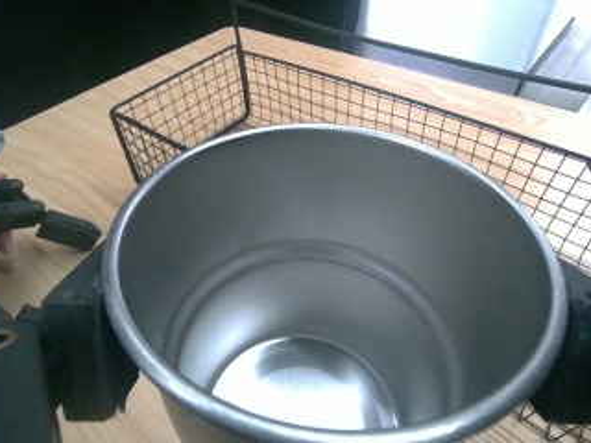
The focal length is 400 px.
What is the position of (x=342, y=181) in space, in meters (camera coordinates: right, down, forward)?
(0.013, -0.011, 0.113)

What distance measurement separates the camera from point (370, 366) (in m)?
0.127

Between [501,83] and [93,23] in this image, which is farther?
[501,83]

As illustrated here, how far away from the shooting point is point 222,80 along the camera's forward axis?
19.94 inches

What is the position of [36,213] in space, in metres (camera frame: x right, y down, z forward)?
(-0.184, -0.006, 0.274)

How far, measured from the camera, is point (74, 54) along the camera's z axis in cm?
110.6

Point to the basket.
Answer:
(457, 119)

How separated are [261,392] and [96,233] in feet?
0.756

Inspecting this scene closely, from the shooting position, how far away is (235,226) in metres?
0.111

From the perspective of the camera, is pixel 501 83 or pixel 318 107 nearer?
pixel 318 107

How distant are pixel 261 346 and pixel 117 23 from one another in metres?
1.322

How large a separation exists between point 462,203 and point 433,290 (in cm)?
2.5

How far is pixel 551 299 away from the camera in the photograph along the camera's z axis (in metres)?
0.069

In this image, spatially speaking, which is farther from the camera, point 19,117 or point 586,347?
point 19,117

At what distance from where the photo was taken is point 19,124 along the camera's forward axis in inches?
17.58

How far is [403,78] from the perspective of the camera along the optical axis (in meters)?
0.492

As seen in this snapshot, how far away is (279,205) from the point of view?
116 mm

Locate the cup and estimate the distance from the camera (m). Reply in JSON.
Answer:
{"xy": [329, 229], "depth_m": 0.123}

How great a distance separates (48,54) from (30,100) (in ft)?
0.447
